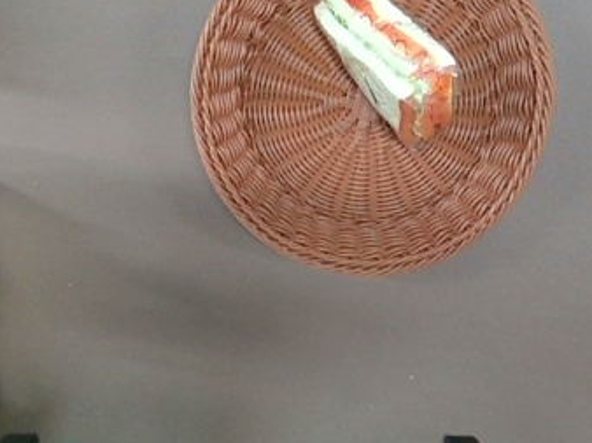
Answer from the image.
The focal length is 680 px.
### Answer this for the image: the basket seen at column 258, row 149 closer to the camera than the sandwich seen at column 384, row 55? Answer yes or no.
No.

